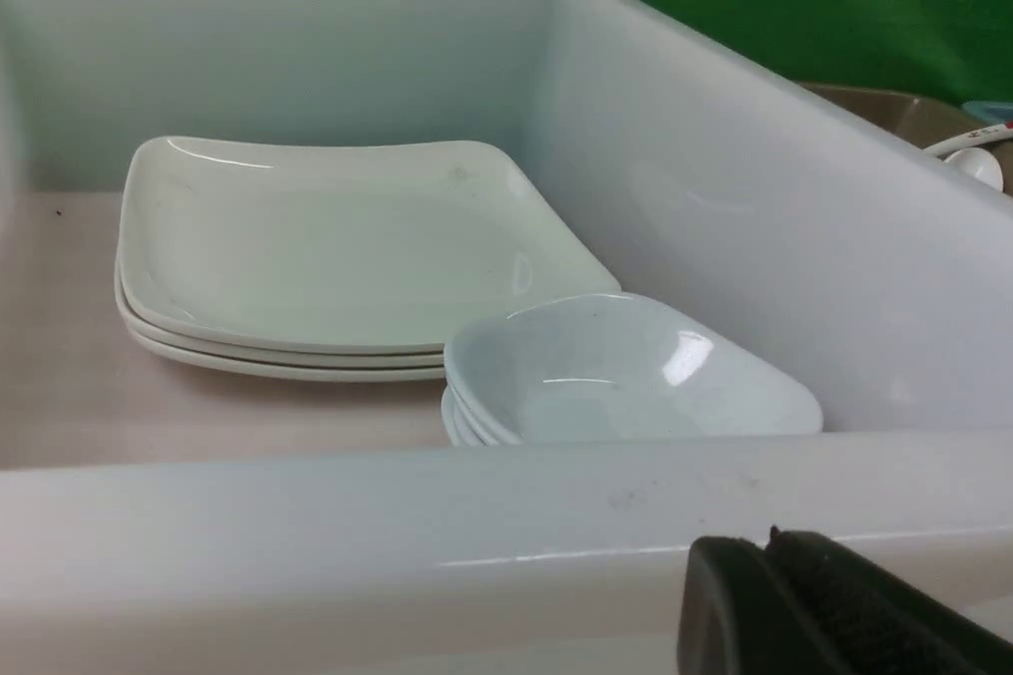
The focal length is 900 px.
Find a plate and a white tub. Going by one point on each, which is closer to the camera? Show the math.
Plate: pixel (320, 250), depth ≈ 49.5 cm
White tub: pixel (436, 581), depth ≈ 13.3 cm
Comparison: 13.3 < 49.5
Closer to the camera: white tub
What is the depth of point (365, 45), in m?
0.549
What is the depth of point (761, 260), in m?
0.388
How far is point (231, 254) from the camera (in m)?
0.477
